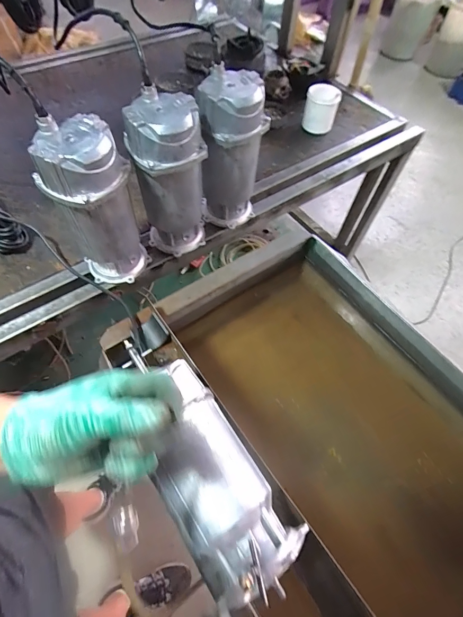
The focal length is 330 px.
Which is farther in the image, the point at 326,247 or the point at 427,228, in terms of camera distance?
the point at 427,228

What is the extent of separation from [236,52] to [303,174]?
55.0cm

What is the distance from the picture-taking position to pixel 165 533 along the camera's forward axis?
113.3cm

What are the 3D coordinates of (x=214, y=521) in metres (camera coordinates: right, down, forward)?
(-0.021, 0.261, 0.402)

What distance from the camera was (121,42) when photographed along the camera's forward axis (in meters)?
1.218

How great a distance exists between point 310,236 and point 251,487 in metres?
0.581

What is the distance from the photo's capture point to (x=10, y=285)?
0.717 metres

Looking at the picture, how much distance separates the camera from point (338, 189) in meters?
2.005

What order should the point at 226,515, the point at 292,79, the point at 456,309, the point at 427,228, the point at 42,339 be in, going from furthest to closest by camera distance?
the point at 427,228 > the point at 456,309 > the point at 292,79 > the point at 42,339 > the point at 226,515

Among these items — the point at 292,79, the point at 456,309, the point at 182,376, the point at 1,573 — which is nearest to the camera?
the point at 1,573

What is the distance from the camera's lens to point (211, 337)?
2.714 feet

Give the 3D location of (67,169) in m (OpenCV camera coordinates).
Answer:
(-0.237, -0.201, 0.474)

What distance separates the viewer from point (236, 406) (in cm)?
79.0

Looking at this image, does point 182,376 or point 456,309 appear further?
point 456,309

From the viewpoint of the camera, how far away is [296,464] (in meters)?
0.742

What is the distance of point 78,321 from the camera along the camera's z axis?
2.364 ft

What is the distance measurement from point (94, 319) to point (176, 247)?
246mm

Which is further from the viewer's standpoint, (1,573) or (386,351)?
(386,351)

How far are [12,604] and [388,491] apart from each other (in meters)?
0.666

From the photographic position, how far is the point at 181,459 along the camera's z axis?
1.401 ft

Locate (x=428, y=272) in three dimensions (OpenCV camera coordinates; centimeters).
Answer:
(110.5, -20.3, 183.9)

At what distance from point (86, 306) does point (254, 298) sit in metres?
0.398

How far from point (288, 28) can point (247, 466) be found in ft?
5.034
